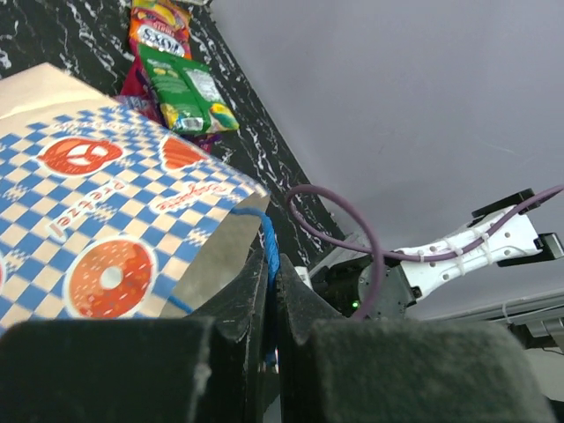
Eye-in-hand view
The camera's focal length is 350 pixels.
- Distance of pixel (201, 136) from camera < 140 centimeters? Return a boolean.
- True
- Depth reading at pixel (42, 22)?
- 55 centimeters
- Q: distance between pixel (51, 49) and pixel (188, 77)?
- 22 centimeters
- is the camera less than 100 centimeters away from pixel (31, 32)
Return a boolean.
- True
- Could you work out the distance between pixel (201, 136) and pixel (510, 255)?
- 49 centimeters
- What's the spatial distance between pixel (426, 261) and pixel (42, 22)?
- 68 centimeters
